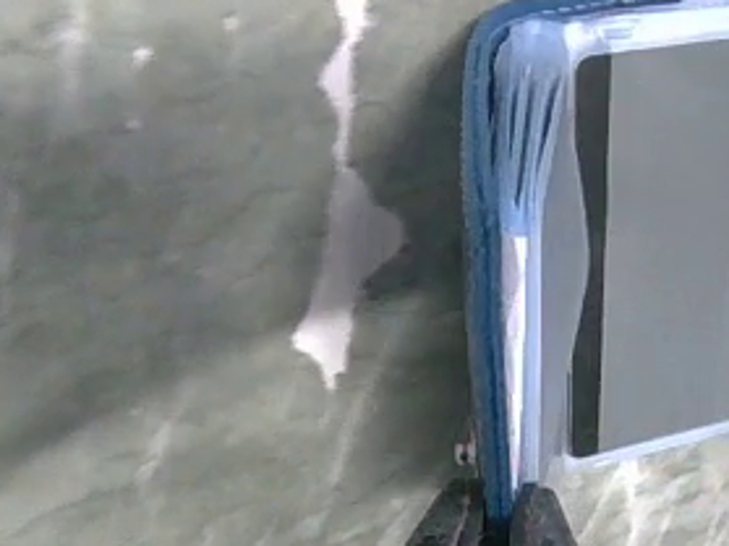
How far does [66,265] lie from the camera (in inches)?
6.09

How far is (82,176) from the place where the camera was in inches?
5.97

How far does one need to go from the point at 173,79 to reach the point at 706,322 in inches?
4.54

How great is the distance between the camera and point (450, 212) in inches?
7.35

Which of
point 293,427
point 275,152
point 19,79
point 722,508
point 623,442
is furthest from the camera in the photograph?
point 722,508

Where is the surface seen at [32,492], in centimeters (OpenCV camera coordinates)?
(-5.0, 3.4, 16.4)

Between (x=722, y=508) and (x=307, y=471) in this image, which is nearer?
(x=307, y=471)

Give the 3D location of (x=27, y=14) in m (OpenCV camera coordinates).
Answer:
(-0.041, -0.032, 0.141)

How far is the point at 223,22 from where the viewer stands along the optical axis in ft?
0.505

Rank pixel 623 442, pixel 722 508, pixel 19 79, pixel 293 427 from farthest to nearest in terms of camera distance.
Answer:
pixel 722 508 → pixel 623 442 → pixel 293 427 → pixel 19 79

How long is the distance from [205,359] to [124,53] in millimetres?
49

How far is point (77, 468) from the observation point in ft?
0.548

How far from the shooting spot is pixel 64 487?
0.167m

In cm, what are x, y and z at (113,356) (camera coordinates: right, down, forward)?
(-3.7, 1.3, 16.3)

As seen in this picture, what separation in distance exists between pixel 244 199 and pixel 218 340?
0.077ft

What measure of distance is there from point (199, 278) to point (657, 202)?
8.4cm

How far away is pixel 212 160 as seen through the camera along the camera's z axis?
160 millimetres

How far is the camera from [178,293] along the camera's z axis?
16.5 cm

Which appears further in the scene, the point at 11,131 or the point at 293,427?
the point at 293,427

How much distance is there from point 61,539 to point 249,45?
83 mm

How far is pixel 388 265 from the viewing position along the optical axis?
184 mm

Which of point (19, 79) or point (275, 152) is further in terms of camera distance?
point (275, 152)

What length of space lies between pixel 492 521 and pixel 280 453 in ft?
0.184
